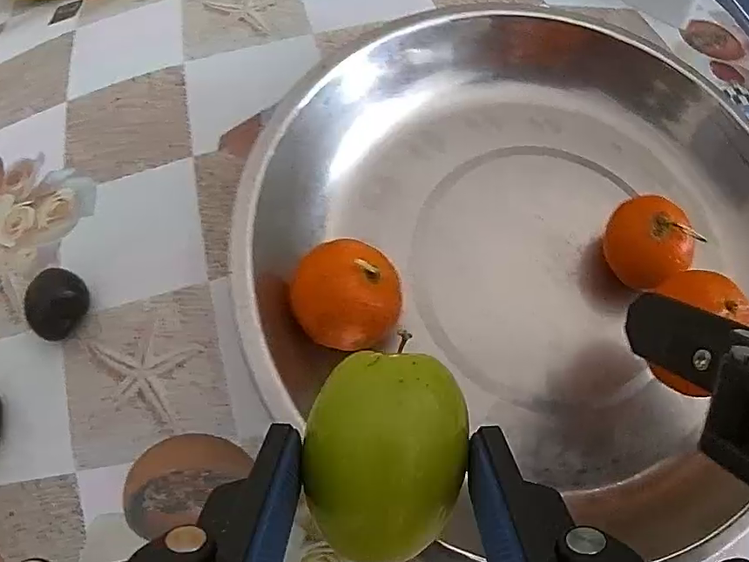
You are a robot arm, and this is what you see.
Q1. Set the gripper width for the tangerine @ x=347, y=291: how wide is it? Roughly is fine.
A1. About 4 centimeters across.

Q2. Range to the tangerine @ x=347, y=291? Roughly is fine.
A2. Depth: 16 centimeters.

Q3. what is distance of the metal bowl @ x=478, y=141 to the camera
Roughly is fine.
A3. 22 centimeters from the camera.

